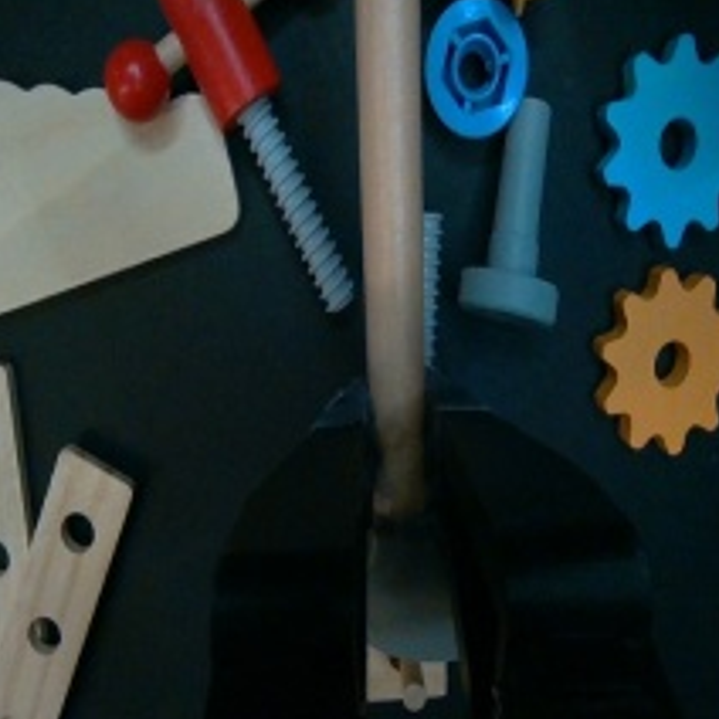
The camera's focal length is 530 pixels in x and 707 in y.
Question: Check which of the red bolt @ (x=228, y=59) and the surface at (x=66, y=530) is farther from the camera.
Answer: I think the surface at (x=66, y=530).

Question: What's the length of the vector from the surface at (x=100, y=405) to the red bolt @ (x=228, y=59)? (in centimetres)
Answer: Best guess: 11.4 cm.

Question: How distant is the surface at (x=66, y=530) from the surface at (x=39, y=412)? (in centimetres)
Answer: I get 3.7 cm.

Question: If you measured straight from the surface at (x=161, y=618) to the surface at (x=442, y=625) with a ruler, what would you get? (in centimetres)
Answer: It's about 15.0 cm.

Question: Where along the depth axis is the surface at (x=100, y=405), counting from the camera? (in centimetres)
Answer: Somewhere near 21.3 cm.

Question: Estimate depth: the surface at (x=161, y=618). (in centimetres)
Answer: 22.7 cm.

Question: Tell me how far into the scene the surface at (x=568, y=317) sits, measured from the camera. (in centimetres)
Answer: Approximately 20.8 cm.

